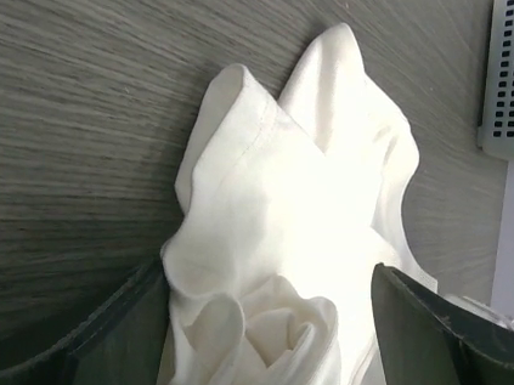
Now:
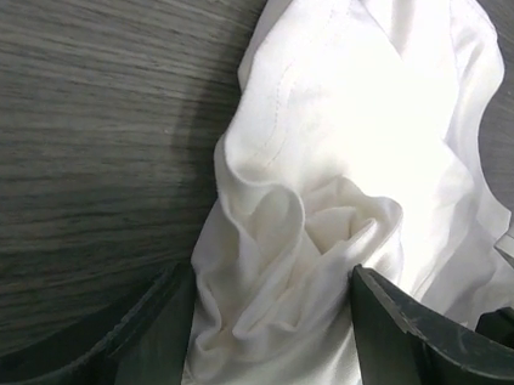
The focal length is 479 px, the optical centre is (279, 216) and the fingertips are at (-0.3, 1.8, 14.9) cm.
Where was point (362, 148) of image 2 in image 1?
[295, 247]
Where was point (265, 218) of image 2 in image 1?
[205, 326]
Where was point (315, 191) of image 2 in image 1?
[252, 292]
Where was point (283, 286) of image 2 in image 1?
out of view
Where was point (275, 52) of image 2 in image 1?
[211, 167]
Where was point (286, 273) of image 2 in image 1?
out of view
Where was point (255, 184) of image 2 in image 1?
[197, 297]
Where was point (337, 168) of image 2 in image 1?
[272, 266]
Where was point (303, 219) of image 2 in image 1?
[243, 327]
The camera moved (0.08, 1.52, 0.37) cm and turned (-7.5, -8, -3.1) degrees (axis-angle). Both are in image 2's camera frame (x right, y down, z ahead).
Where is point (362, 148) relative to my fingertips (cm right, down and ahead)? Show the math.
Match in image 1: (295, 247)
Lens distortion: small
With the camera's turn undone = (295, 247) rotated by (7.5, 8, 3.1) degrees = (363, 187)
Disparity in y = 187 − 148 = 39 px
Pixels from centre = 187 − 216 = -29 px
Depth = (focal length × move down − pixels from centre × move ahead) / disparity = (479 × 1.52 − (-29) × 0.37) / 39 = (728.08 − (-10.73)) / 39 = 738.81 / 39 = 18.9 cm
Right of the camera = (x − centre x) × depth / focal length = (362 − 279) × 18.9 / 479 = 3.3 cm
Down from the camera = (y − centre y) × depth / focal length = (148 − 216) × 18.9 / 479 = -2.7 cm
From the fingertips = (right, down, depth) − fingertips = (3.3, -2.7, 18.9) − (-0.3, 1.8, 14.9) = (3.6, -4.5, 4.0) cm
Would closing now pinch that exact spot? no
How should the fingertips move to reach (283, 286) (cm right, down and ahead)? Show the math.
Match in image 1: out of view, so can't triangulate
Depth ≈ 13.8 cm
Right of the camera = (x − centre x) × depth / focal length = (283 − 279) × 13.8 / 479 = 0.1 cm
Down from the camera = (y − centre y) × depth / focal length = (286 − 216) × 13.8 / 479 = 2.0 cm
From the fingertips = (right, down, depth) − fingertips = (0.1, 2.0, 13.8) − (-0.3, 1.8, 14.9) = (0.4, 0.2, -1.1) cm
Would closing now pinch that exact spot? yes
